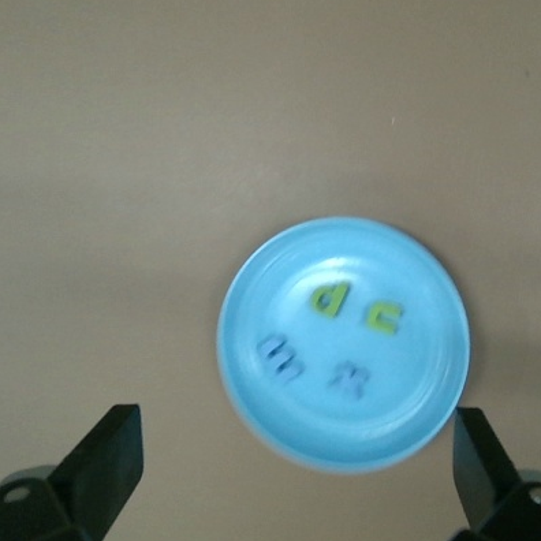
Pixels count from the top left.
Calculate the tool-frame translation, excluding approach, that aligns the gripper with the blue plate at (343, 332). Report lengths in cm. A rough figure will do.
It's 2 cm to the right and 4 cm down.
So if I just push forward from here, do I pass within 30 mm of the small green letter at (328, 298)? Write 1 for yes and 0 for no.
1
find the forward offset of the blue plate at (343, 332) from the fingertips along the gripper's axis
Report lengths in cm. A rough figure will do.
Around 27 cm forward.
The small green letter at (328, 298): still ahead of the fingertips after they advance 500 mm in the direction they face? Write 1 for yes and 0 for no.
0
